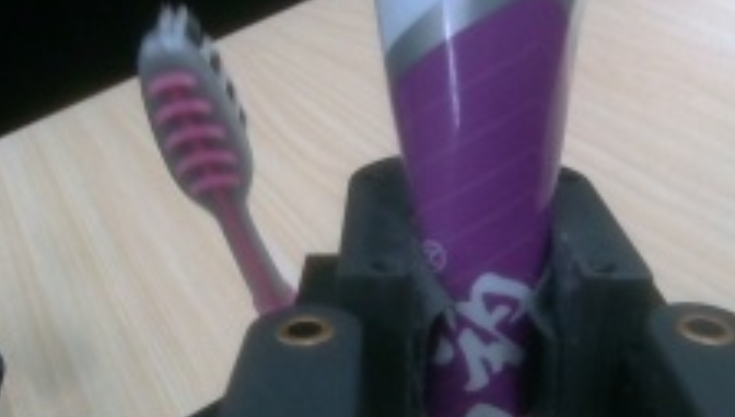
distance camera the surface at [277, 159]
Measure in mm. ~398 mm
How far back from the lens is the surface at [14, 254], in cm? ~38.1 cm
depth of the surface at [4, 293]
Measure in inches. ~14.1 in
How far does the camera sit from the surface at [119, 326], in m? ~0.326 m
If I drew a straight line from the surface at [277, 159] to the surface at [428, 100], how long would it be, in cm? ~32.4 cm
